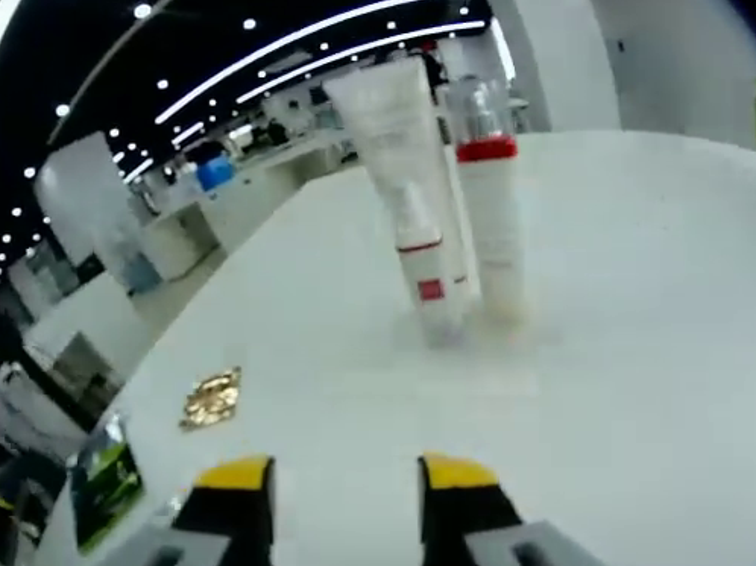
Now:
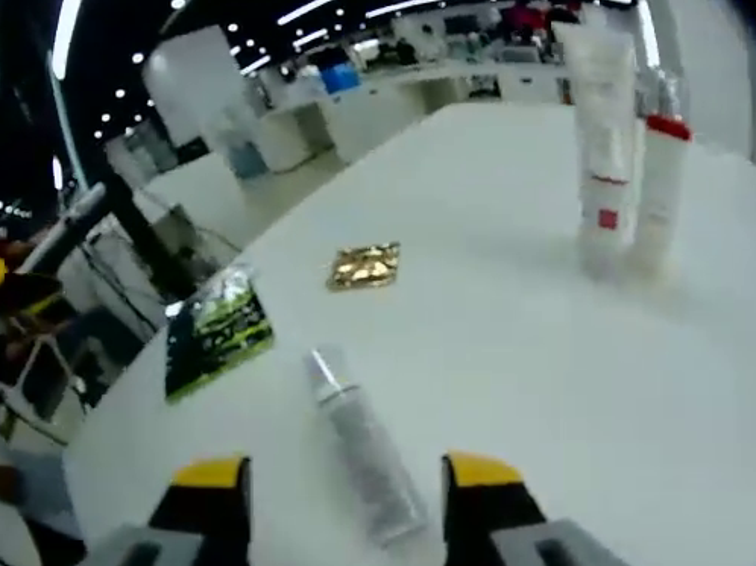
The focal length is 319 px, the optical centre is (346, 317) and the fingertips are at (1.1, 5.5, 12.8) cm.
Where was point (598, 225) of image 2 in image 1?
[421, 298]
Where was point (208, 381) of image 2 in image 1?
[106, 533]
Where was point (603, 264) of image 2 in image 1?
[445, 332]
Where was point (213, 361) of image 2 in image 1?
[105, 514]
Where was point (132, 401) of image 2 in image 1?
[58, 552]
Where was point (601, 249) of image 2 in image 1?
[439, 318]
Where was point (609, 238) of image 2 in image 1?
[441, 306]
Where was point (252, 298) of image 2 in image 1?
[125, 447]
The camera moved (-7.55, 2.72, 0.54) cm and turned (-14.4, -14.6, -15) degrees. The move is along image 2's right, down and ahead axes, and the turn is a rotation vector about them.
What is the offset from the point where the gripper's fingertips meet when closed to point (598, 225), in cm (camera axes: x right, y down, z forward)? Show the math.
Same point in image 1: (421, 298)
Lens distortion: too large to triangulate
Estimated depth ≈ 16.5 cm
Right of the camera ≈ 17.9 cm
Down from the camera ≈ -6.5 cm
Offset = (right, down, depth) - fingertips = (17.9, -6.5, 16.5) - (1.1, 5.5, 12.8) = (16.8, -12.0, 3.7) cm
If I closed now, would that point be between the fingertips? no
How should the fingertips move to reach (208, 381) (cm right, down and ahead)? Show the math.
Same point in image 1: (106, 533)
Lens distortion: too large to triangulate
Estimated depth ≈ 24.7 cm
Right of the camera ≈ -11.6 cm
Down from the camera ≈ 5.4 cm
Offset = (right, down, depth) - fingertips = (-11.6, 5.4, 24.7) - (1.1, 5.5, 12.8) = (-12.7, -0.1, 11.9) cm
If I closed now, would that point be between the fingertips? no
